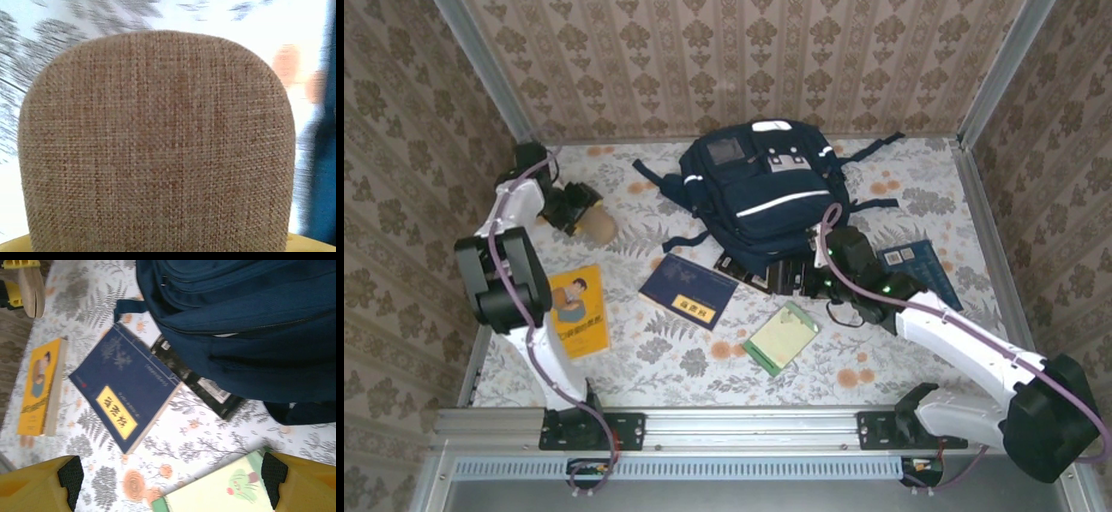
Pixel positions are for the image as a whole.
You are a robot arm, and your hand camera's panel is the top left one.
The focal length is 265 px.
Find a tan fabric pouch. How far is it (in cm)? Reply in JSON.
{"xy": [156, 169], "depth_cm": 5.6}
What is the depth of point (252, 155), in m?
0.06
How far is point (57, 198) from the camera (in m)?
0.06
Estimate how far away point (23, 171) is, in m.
0.06
